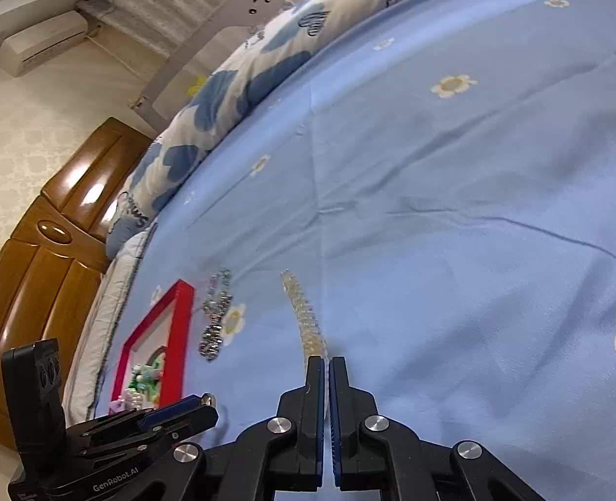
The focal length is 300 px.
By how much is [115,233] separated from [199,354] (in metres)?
0.954

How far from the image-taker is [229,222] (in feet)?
1.473

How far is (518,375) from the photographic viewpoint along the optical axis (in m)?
0.097

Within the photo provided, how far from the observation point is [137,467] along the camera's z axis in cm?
11.7

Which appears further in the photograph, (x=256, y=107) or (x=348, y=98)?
(x=256, y=107)

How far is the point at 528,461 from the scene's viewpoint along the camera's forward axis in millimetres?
71

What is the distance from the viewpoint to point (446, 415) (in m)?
0.109

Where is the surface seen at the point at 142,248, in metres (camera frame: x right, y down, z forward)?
(-0.529, -0.020, 0.867)

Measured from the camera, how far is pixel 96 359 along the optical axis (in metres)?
0.608

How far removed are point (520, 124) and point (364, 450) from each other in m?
0.236

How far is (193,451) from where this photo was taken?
0.060m

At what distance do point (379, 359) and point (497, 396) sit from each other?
0.228 feet

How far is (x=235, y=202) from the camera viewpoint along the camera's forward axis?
481 mm

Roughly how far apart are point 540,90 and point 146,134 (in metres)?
2.006

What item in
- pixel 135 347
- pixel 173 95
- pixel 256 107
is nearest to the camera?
pixel 135 347

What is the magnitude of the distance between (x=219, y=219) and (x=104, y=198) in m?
1.166

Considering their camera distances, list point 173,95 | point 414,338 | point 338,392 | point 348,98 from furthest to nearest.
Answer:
point 173,95, point 348,98, point 414,338, point 338,392

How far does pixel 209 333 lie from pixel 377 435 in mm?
277

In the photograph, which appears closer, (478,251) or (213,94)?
(478,251)

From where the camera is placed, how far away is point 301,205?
0.322 m

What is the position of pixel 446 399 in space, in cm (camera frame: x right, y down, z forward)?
(6.3, 6.6, 11.4)

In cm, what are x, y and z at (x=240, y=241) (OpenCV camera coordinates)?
(-8.8, -1.2, 38.5)

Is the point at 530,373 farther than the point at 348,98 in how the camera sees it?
No
